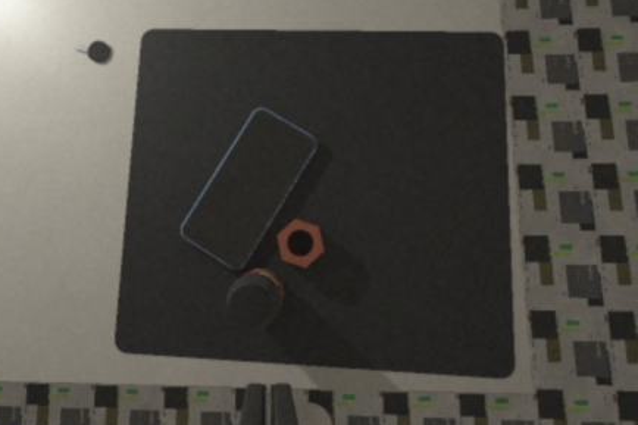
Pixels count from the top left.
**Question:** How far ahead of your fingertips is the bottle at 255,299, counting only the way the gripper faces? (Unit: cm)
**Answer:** 21.0 cm

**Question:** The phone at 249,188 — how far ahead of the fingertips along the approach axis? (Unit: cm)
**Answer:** 33.9 cm

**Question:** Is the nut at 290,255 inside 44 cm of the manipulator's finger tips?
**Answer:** yep

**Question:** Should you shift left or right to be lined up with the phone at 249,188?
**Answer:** left

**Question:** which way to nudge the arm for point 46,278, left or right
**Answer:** left

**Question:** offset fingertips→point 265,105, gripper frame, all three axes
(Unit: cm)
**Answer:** left 0.2 cm, up 3.1 cm, forward 37.9 cm

